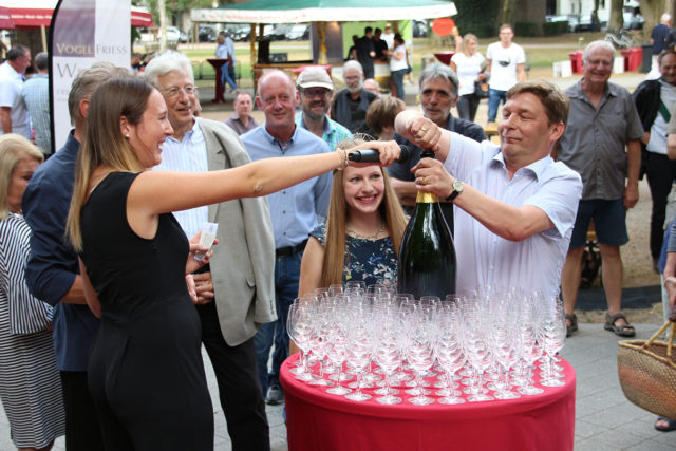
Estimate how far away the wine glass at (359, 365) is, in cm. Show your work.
Endpoints: (359, 328), (359, 401)
True span ≈ 24.8 cm
Span in the image = 401 - 328 = 73 px
Focal length ≈ 710 px
Distance = focal length × true span / span in the image = 710 × 24.8 / 73 = 241.2 cm
